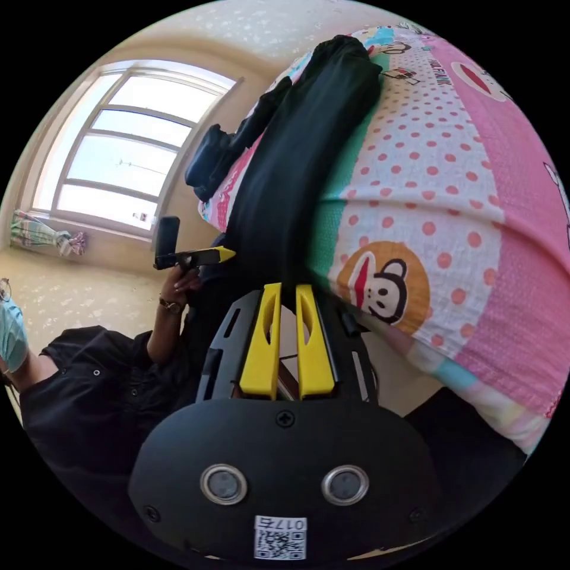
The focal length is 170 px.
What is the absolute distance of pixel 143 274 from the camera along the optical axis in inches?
50.80

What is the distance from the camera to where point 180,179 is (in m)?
1.102

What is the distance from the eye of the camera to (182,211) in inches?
48.91

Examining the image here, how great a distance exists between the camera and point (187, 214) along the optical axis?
127.6 cm

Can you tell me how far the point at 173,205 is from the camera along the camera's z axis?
1181 mm

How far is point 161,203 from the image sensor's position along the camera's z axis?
1.132 m

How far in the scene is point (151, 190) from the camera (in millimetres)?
1106
